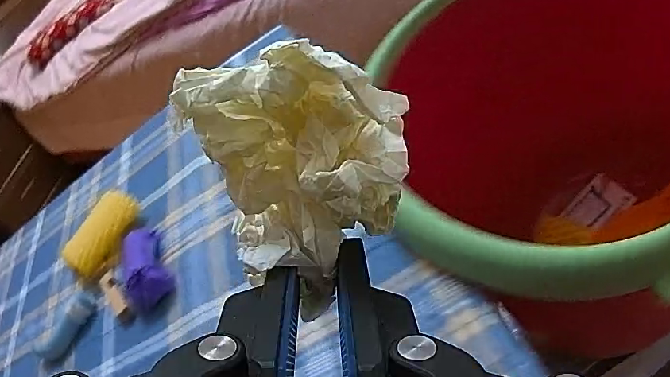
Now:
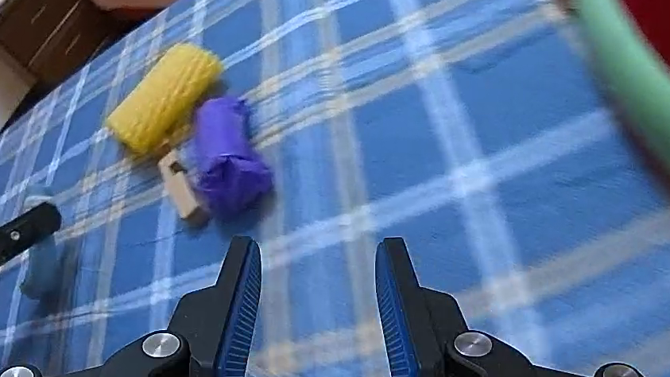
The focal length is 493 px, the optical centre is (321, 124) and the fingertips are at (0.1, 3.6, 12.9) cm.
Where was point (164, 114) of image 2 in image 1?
[101, 244]
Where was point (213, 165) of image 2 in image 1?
[132, 274]
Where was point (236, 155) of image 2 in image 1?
[147, 266]
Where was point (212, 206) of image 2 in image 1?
[135, 305]
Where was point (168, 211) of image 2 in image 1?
[109, 314]
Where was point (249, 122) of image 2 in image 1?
[158, 246]
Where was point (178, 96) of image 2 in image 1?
[110, 230]
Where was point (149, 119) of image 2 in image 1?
[90, 248]
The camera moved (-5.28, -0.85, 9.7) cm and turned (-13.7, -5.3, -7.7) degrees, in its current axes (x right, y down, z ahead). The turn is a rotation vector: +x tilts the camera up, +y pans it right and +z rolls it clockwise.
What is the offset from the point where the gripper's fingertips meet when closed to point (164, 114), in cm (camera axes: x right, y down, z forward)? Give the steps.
Same point in image 1: (101, 244)
Lens distortion: too large to triangulate
Depth by eye: about 28.0 cm
Right of the camera: about -9.2 cm
Down from the camera: about -0.6 cm
Offset = (right, down, depth) - fingertips = (-9.2, -0.6, 28.0) - (0.1, 3.6, 12.9) = (-9.3, -4.2, 15.1) cm
If I closed now, would that point be between the fingertips? no
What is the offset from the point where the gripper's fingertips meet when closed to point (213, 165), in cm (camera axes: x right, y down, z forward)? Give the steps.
Same point in image 1: (132, 274)
Lens distortion: too large to triangulate
Depth by eye: about 21.0 cm
Right of the camera = (x - centre x) * depth / focal length = (213 - 321) * 21.0 / 493 = -4.6 cm
Down from the camera = (y - centre y) * depth / focal length = (165 - 124) * 21.0 / 493 = 1.7 cm
Offset = (right, down, depth) - fingertips = (-4.6, 1.7, 21.0) - (0.1, 3.6, 12.9) = (-4.7, -1.9, 8.1) cm
If I closed now, would that point be between the fingertips? no
